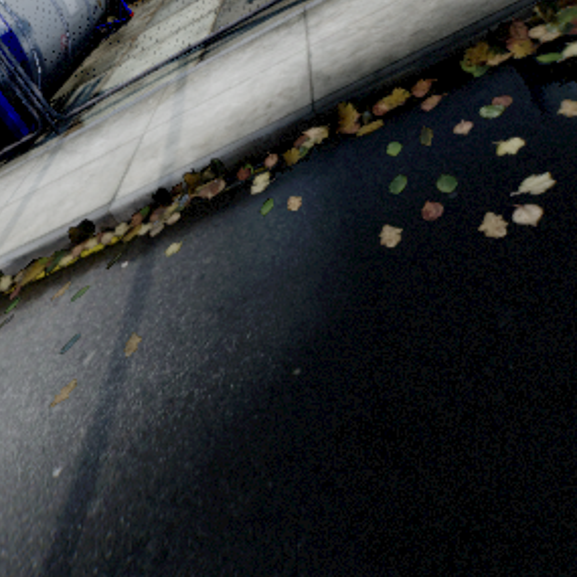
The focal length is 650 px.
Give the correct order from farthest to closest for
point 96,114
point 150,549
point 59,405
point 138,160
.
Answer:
point 96,114 → point 138,160 → point 59,405 → point 150,549

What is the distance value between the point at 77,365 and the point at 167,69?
5.13 m

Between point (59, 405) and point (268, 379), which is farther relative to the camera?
point (59, 405)

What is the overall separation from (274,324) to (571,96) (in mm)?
1984

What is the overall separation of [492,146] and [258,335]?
1.59 meters

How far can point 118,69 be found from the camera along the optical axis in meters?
9.66

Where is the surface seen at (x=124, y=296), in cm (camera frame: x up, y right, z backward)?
(-3, -110, -430)

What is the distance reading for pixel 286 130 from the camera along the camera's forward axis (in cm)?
463

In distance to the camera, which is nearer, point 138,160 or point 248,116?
point 248,116

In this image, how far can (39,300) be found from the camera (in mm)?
4928

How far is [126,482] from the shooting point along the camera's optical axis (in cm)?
302

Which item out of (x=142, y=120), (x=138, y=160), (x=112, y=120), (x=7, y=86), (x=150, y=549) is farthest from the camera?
(x=7, y=86)

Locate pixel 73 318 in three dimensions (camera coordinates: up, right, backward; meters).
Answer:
(-0.18, -1.47, -4.42)

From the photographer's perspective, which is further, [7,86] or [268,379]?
[7,86]

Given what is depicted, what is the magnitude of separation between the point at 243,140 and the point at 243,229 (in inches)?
36.6

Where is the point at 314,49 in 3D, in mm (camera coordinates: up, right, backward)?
(2136, 235, -5527)

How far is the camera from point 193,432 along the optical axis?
304 cm

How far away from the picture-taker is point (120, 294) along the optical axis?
434 cm

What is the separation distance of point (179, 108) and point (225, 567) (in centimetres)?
476

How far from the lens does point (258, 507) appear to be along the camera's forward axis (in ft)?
8.50

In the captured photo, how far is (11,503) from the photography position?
3306 mm

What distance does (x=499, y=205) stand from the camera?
10.3 feet

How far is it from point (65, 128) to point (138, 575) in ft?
22.7
